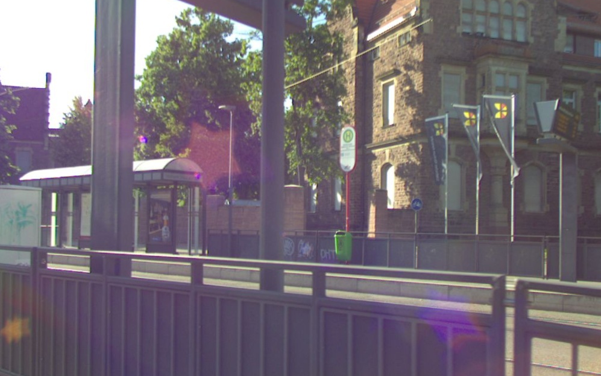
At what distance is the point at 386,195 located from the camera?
104ft

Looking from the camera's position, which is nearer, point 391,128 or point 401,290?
point 401,290

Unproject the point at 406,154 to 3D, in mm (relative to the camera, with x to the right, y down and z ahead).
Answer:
(5759, -1749, 33698)

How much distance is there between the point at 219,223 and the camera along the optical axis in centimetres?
3159

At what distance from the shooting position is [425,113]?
32747mm

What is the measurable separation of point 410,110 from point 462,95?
115 inches

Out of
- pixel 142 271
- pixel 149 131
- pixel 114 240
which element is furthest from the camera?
pixel 149 131

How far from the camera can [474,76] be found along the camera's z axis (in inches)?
1341

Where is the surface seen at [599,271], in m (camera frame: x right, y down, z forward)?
(5.85, 1.62, 12.31)

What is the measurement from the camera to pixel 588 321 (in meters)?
9.65

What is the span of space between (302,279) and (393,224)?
19.1 m

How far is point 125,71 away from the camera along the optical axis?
3288 millimetres

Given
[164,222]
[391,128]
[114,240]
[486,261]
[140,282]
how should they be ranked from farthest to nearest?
[391,128] → [164,222] → [140,282] → [486,261] → [114,240]

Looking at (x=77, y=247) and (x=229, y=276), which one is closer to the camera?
(x=77, y=247)

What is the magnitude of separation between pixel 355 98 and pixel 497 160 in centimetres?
948

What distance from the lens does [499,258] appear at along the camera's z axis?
13.4 m

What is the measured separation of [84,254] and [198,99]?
4764 cm

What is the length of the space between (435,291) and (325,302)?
214 centimetres

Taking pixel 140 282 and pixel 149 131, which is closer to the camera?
pixel 140 282

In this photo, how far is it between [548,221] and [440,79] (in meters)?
10.3

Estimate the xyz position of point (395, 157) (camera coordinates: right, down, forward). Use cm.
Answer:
(536, -167, 3486)

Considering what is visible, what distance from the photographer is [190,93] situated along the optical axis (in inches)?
1979

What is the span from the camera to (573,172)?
41.0 feet
